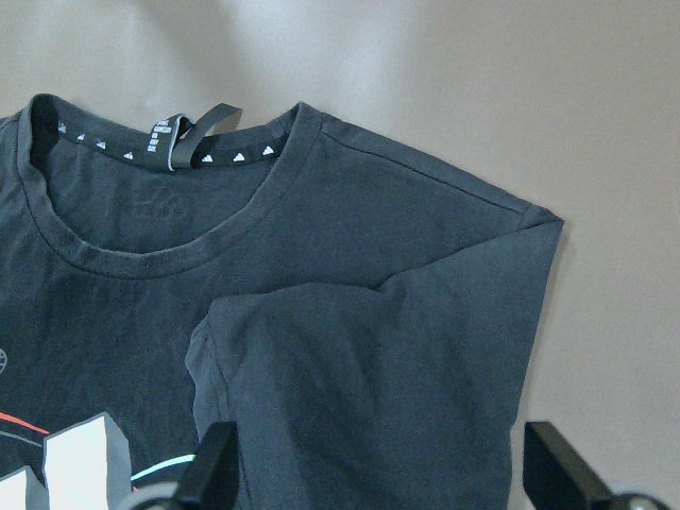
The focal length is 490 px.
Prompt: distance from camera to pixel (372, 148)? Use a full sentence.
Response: The estimated depth of pixel (372, 148) from the camera is 11.6 in.

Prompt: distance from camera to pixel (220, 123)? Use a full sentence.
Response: The estimated depth of pixel (220, 123) from the camera is 12.8 in.

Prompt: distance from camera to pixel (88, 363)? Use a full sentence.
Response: The estimated depth of pixel (88, 363) from the camera is 11.1 in.

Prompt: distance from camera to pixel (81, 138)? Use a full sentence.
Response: The estimated depth of pixel (81, 138) from the camera is 13.4 in.

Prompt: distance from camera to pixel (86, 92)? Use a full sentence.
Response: The estimated depth of pixel (86, 92) from the camera is 14.8 in.

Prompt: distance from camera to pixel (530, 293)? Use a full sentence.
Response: The estimated depth of pixel (530, 293) from the camera is 9.7 in.

